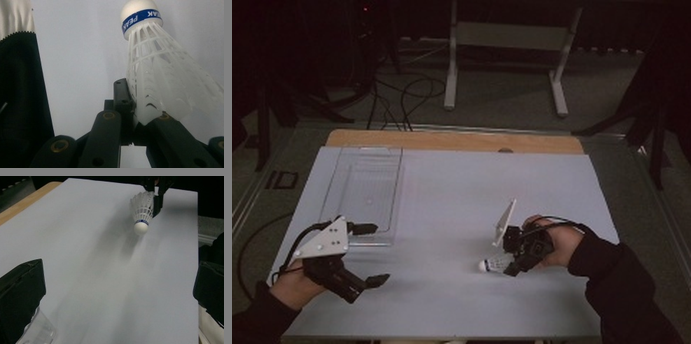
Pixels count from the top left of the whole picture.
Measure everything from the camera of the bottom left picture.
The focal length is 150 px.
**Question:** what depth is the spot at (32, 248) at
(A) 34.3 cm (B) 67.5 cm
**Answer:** (A) 34.3 cm

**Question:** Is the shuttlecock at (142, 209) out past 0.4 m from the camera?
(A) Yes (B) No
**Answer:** (B) No

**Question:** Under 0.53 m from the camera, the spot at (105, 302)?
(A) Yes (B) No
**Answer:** (A) Yes

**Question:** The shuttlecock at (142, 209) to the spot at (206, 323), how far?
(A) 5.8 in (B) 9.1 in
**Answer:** (B) 9.1 in

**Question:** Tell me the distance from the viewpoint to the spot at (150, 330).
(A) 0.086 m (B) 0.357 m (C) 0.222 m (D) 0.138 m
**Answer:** (C) 0.222 m

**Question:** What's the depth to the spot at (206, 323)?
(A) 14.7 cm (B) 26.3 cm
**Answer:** (B) 26.3 cm

